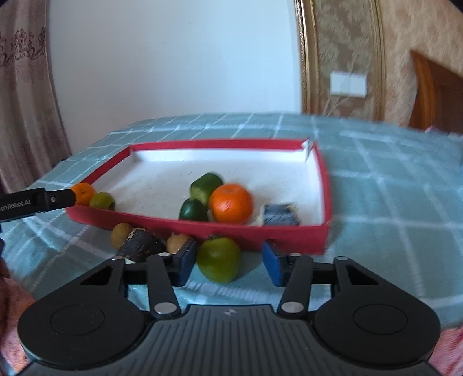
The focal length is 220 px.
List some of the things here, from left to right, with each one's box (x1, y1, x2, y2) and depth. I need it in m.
1. red and white box: [66, 139, 332, 254], 0.297 m
2. orange fruit: [71, 182, 96, 206], 0.229 m
3. green round fruit: [89, 192, 115, 211], 0.220 m
4. brown round fruit: [111, 223, 133, 250], 0.177 m
5. brown round fruit: [166, 233, 190, 254], 0.167 m
6. green round fruit: [179, 198, 208, 221], 0.188 m
7. green round fruit: [190, 172, 224, 208], 0.225 m
8. green round fruit: [196, 237, 241, 283], 0.147 m
9. orange fruit: [209, 184, 253, 224], 0.197 m
10. white wall switch: [330, 71, 367, 98], 0.705 m

